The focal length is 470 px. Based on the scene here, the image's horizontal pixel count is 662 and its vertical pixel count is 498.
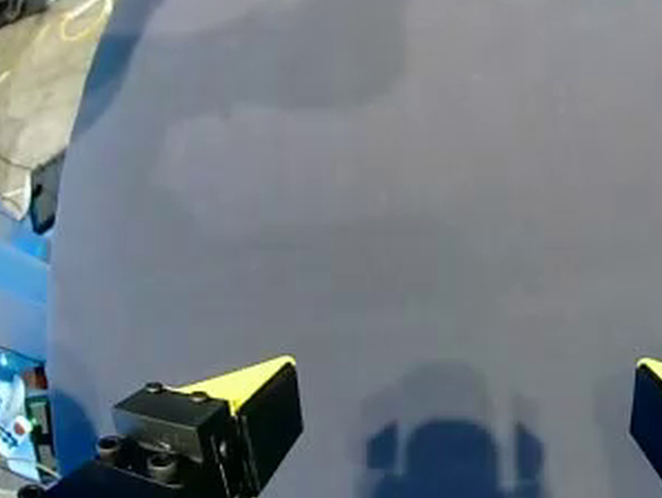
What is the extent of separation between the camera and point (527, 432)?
0.30 m

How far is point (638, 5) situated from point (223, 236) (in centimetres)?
50.2

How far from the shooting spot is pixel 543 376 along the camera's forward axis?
1.025 feet

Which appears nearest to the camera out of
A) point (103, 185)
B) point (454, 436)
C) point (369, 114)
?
point (454, 436)

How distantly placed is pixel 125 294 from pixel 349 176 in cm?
23.9

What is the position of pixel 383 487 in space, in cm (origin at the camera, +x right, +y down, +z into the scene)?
(2.8, 17.8, 31.7)

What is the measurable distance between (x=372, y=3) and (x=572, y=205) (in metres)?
0.30

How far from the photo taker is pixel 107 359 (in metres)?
0.40

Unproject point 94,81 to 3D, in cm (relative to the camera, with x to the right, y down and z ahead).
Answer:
(-31.6, -19.4, 51.8)

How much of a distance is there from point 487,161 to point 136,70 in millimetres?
419

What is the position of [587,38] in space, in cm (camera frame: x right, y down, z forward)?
(25.1, -21.4, 38.6)

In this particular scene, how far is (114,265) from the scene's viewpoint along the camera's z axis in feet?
1.40

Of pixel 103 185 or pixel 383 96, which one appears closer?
pixel 383 96

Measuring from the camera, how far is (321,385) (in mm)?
350

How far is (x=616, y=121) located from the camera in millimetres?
354

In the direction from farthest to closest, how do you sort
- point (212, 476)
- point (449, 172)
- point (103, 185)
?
1. point (103, 185)
2. point (449, 172)
3. point (212, 476)

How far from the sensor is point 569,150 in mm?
358

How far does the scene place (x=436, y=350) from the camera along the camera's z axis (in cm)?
33.8

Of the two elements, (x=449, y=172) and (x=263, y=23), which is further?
(x=263, y=23)

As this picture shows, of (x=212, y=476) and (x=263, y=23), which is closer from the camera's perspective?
(x=212, y=476)

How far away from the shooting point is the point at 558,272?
1.087ft

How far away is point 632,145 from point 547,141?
3.20 inches

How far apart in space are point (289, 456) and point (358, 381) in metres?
0.08
